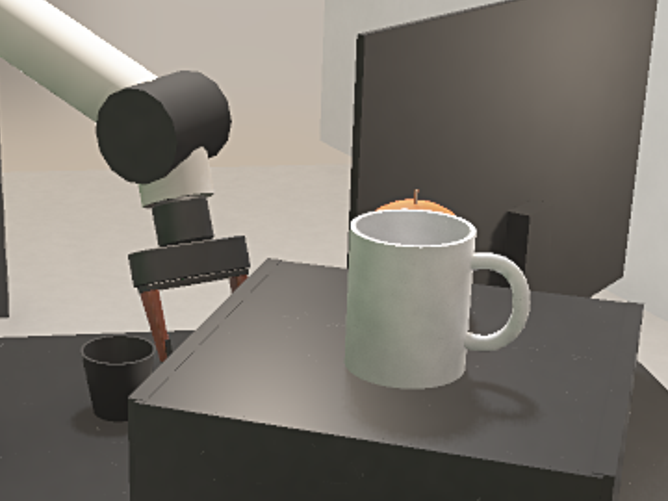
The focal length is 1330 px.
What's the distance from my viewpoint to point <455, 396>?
80.9 centimeters
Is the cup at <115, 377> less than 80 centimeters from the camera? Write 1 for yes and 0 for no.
0
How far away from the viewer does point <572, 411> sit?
79.6 centimeters
